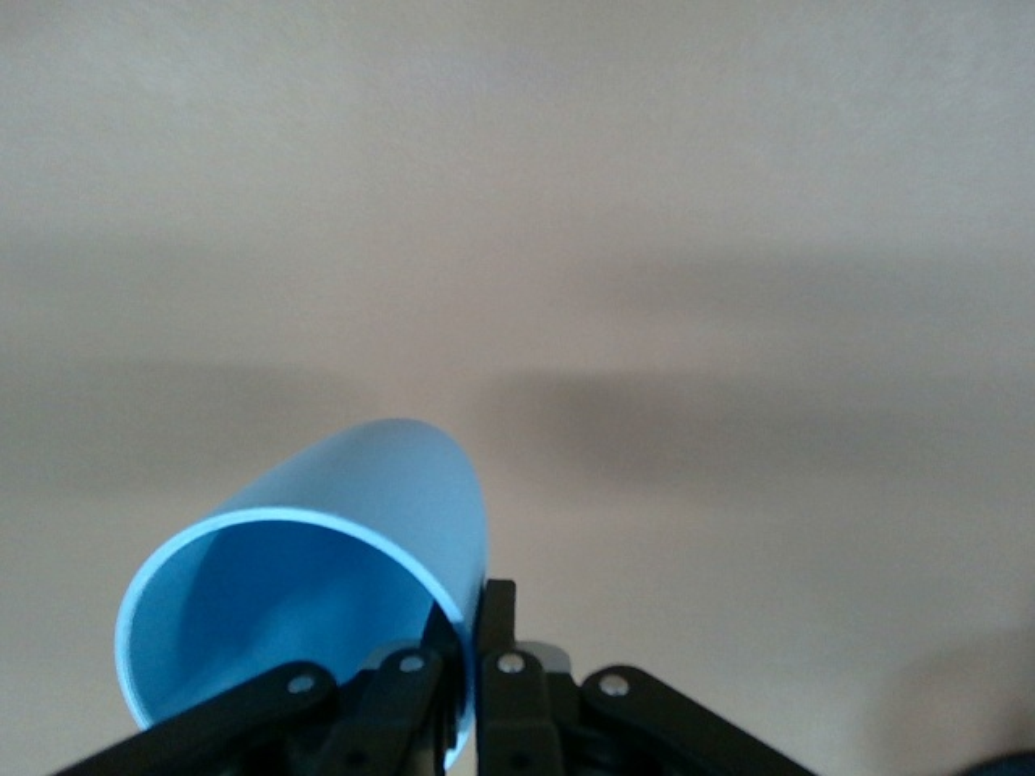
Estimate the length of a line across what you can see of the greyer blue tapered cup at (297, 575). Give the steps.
Real span ≈ 7.0 cm
Endpoints: (148, 558), (478, 596)
Span in the image = √((478 - 148)² + (596 - 558)²) = 332 px
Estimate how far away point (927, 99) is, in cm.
30.1
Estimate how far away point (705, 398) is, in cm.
35.7
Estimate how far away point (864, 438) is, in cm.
36.5
